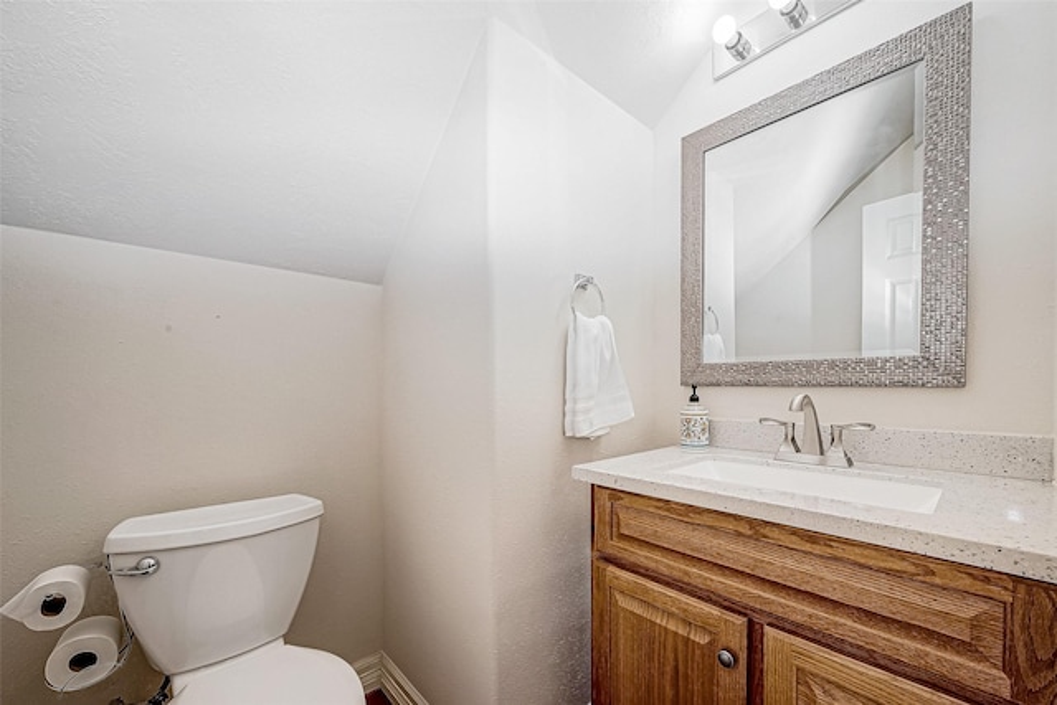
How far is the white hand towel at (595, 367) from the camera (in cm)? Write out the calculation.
Endpoints: (599, 315), (599, 436)
Actual size ≈ 34.4 cm
Apparent size = 436 − 315 = 121 px
Focal length ≈ 460 px
Depth = focal length × actual size ÷ apparent size = 460 × 34.4 ÷ 121 = 130.8 cm
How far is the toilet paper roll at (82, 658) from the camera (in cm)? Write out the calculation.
Endpoints: (46, 661), (118, 660)
Actual size ≈ 16.4 cm
Apparent size = √((118 − 46)² + (661 − 660)²) = 72 px
Depth = focal length × actual size ÷ apparent size = 460 × 16.4 ÷ 72 = 104.8 cm
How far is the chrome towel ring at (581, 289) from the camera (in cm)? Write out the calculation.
Endpoints: (576, 273), (576, 313)
Actual size ≈ 11.9 cm
Apparent size = 313 − 273 = 40 px
Depth = focal length × actual size ÷ apparent size = 460 × 11.9 ÷ 40 = 136.8 cm
